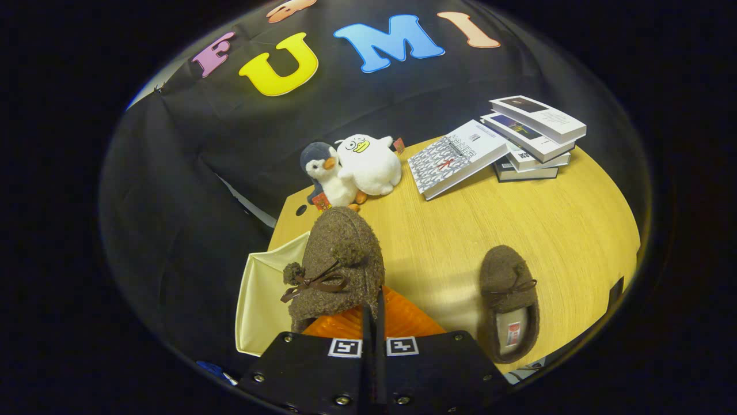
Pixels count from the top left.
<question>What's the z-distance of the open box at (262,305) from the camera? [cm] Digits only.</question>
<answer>29.4</answer>
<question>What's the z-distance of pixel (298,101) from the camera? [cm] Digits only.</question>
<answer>57.8</answer>
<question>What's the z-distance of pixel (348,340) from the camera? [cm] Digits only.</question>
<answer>6.6</answer>
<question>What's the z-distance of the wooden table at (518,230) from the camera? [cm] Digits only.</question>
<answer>29.1</answer>
